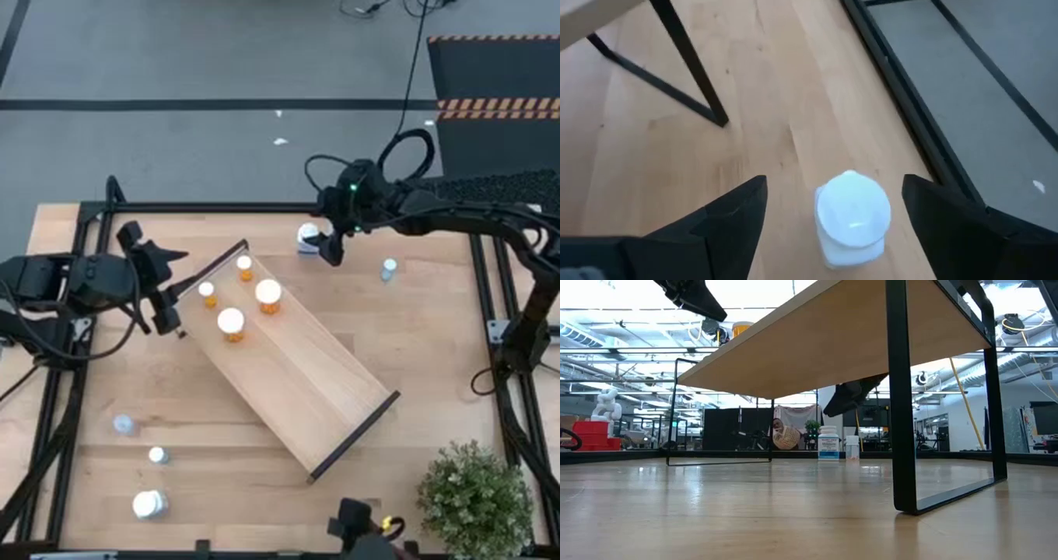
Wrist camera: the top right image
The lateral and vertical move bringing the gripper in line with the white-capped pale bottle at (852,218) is 1.1 cm to the right and 2.6 cm down.
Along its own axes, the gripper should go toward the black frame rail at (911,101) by 9.0 cm to the right and 0.5 cm up.
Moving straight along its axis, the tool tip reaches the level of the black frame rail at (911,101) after 15.2 cm.
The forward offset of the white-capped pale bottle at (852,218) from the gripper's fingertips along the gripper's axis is 1.1 cm.
